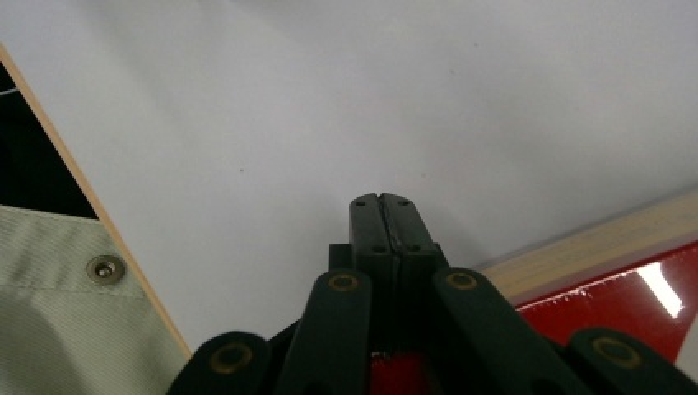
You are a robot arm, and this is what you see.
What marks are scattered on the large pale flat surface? A few tiny dark specks
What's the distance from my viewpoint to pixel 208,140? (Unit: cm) 14
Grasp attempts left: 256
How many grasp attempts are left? There are 256 grasp attempts left.
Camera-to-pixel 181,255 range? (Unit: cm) 14
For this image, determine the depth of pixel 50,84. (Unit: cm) 15
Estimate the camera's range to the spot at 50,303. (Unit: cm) 19
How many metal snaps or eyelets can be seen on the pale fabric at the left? There is one on the fabric.
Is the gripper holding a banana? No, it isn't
